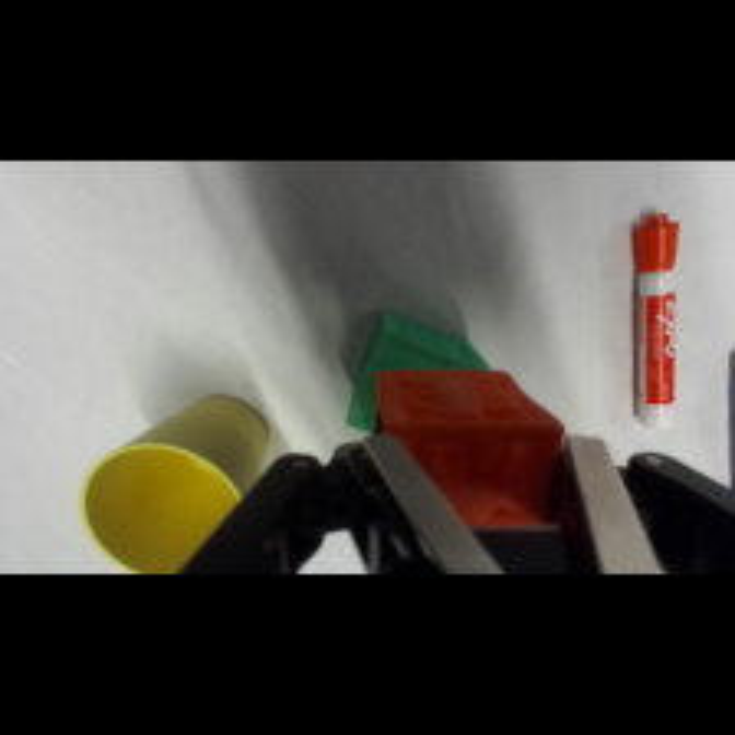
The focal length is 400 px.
If the camera panned right, would the yellow cup's distance from the centre of the view grow? Yes.
If the aim is to nudge the yellow cup so it ends up further from the green cube at (398, 342), should the gripper contact the yellow cup on its left or right side from the camera's perspective? Right.
Tearing strips off a print of this image starting at its bottom, which of the yellow cup or the green cube at (398, 342) is torn away first? The yellow cup.
If you cropped rows off the top of the photo one at a time, which of the green cube at (398, 342) or the yellow cup would disappear first? The green cube.
